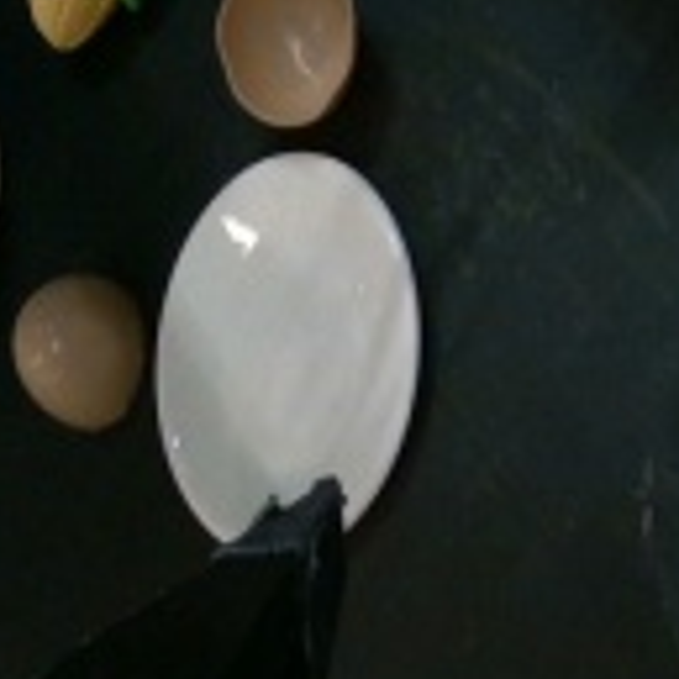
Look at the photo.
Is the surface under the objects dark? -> Yes, it's dark
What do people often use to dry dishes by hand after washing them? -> A dish towel
Calculate the distance from the point located at (x=76, y=355) to the black table located at (x=571, y=160). Give it in inches. -> 6.9
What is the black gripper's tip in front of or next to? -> The lower end of the white oval dish
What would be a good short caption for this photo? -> Gripper reaching over an oval white dish
Compare the depth of the point located at (x=76, y=355) and the black table located at (x=571, y=160); which is closer to the camera? -> black table
